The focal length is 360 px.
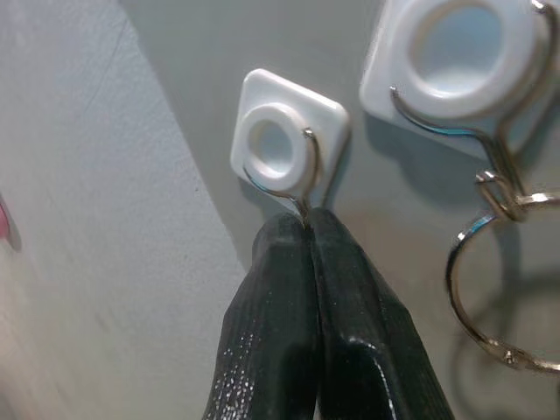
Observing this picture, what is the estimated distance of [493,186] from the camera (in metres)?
0.081

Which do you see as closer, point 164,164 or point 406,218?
point 406,218

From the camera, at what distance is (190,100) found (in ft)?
0.521

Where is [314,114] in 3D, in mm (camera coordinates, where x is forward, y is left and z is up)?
(106, -11, 28)

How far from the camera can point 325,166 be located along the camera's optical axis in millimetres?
112

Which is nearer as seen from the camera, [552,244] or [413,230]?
[552,244]

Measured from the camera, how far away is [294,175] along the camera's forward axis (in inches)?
4.51

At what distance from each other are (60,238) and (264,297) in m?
0.366

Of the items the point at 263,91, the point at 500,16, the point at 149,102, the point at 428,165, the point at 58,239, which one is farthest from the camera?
the point at 58,239

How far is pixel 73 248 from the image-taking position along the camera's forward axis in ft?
1.117

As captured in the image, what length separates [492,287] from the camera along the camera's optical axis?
0.091 m

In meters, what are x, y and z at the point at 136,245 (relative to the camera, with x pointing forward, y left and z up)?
(0.252, 0.101, -0.027)

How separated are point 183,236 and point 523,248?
16.5 cm

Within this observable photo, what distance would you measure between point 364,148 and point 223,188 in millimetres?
77

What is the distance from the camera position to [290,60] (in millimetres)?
109

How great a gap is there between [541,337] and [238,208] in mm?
113

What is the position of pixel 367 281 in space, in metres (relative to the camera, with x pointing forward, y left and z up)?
(0.067, -0.017, -0.014)

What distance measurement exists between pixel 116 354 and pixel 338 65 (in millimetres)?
388

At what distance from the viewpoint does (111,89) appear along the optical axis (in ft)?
0.658

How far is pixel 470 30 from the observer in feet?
0.241

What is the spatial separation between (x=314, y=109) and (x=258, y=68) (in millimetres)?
28

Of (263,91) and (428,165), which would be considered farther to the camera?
(263,91)

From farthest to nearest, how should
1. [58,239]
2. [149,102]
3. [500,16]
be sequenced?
[58,239], [149,102], [500,16]
